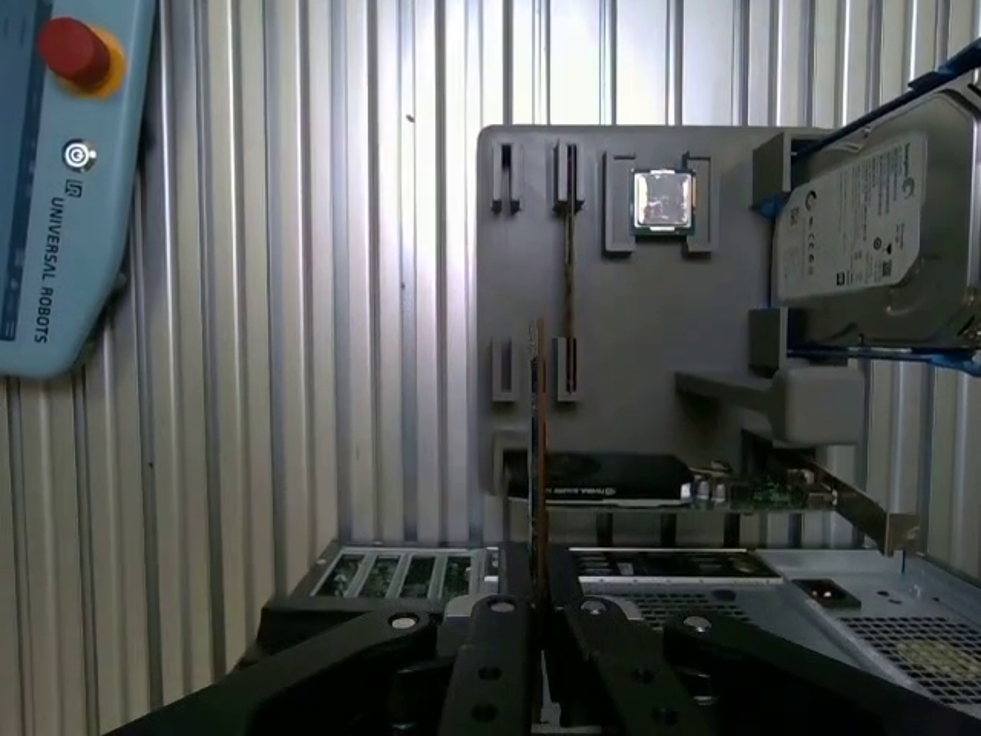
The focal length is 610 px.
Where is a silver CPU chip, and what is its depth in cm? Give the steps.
Pixel: (662, 206)
Endpoints: (662, 169), (662, 233)
Size in pixels = 233 - 169 = 64 px
True size ~ 3.5 cm
Distance from the camera = focal length * true size / size in pixels = 610 * 3.5 / 64 = 33.4 cm
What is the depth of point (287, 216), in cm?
35.4
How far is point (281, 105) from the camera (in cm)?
35.0
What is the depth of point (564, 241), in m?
0.349
